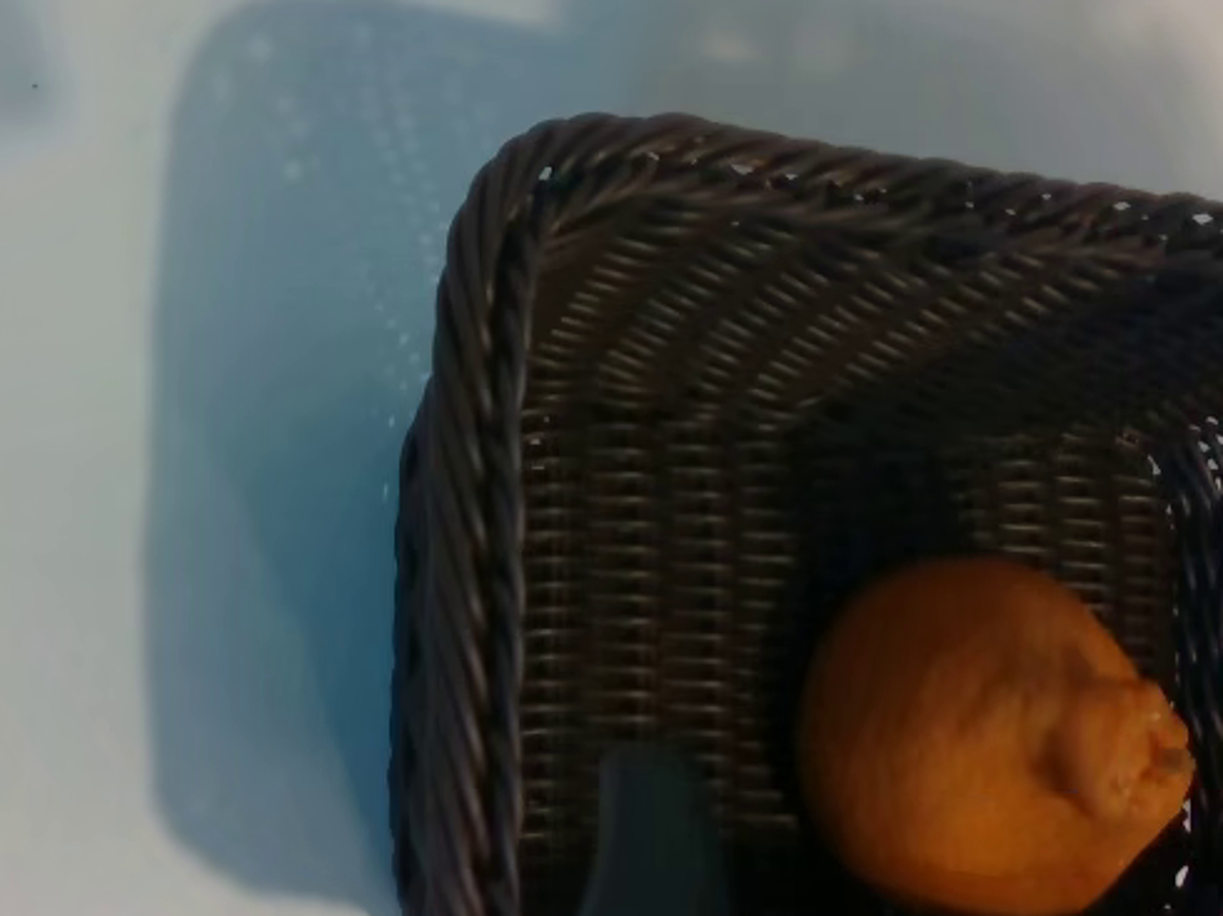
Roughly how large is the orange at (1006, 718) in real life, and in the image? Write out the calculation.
Physical size ≈ 8.0 cm
Edge pixels: (851, 874), (1102, 623)
Apparent size = sqrt((1102 - 851)^2 + (874 - 623)^2) = 355 px
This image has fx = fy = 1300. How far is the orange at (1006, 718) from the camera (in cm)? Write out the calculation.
Depth = focal length * physical size / apparent size = 1300 * 8.0 / 355 = 29.3 cm
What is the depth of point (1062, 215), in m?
0.26
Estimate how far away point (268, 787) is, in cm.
27.9
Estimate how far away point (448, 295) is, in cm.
22.1
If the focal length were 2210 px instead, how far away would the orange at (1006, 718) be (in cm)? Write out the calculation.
Depth = focal length * physical size / apparent size = 2210 * 8.0 / 355 = 49.8 cm
